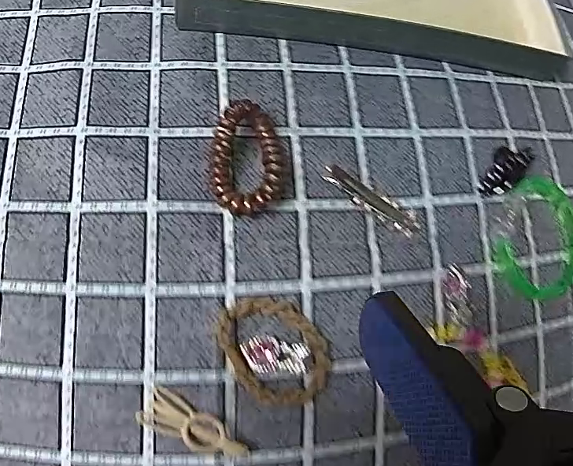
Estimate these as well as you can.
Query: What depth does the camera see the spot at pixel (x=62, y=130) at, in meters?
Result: 0.238 meters
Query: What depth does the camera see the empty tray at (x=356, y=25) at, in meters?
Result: 0.271 meters
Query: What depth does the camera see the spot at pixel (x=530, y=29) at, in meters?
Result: 0.345 meters
